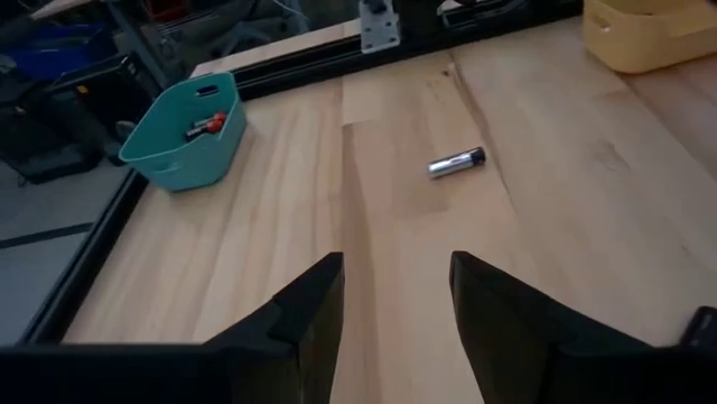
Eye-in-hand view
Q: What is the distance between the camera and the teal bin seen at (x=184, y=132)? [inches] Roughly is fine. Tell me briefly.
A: 19 in.
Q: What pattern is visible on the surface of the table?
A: The table surface displays a natural wood grain pattern.
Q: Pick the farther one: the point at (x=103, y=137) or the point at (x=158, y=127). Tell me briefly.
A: Probably the point at (x=103, y=137).
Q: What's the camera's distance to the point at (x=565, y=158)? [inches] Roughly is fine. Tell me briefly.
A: 12 in, roughly.
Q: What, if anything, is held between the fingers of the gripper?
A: Nothing
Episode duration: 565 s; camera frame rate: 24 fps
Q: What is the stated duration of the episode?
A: 565 s
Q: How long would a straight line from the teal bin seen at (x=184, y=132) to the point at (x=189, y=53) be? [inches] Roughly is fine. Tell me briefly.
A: ~132 in
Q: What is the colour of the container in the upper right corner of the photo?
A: The container in the upper right corner is yellow.
